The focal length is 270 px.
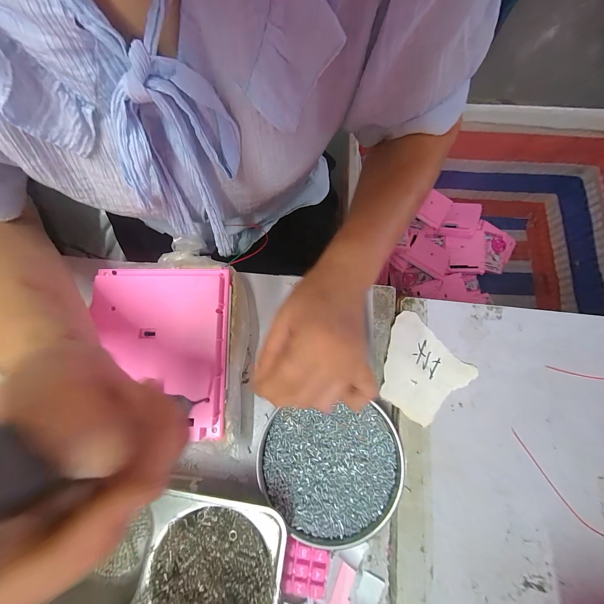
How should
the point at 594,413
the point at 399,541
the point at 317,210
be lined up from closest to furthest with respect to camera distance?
the point at 399,541
the point at 594,413
the point at 317,210

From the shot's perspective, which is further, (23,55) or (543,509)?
(543,509)

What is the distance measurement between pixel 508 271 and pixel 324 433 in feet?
3.429

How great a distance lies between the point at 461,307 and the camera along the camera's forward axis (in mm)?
299

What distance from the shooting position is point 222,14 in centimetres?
14.6

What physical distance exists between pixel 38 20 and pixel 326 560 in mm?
426

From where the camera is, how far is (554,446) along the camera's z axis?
26.3 cm

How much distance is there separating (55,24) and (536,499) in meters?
0.493

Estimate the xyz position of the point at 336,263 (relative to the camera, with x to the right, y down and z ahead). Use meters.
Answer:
(0.029, -0.032, 0.224)

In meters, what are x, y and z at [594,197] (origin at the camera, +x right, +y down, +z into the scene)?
(0.926, -0.332, 0.839)

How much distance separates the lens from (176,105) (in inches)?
6.85

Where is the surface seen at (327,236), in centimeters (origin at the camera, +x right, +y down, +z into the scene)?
(6.7, -17.2, 70.2)

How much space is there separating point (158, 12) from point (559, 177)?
126.5 cm

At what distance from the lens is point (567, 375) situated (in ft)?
0.918

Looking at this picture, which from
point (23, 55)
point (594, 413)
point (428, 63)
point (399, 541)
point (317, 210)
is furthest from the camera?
point (317, 210)

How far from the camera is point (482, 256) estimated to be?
3.091ft

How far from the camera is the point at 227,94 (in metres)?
0.183

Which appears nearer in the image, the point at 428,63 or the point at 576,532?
the point at 428,63

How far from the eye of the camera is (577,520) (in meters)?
0.250

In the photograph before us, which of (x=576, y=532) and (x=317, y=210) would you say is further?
(x=317, y=210)

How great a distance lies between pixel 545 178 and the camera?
95.4 cm

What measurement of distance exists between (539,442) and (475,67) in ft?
1.139

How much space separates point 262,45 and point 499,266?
1.092 meters
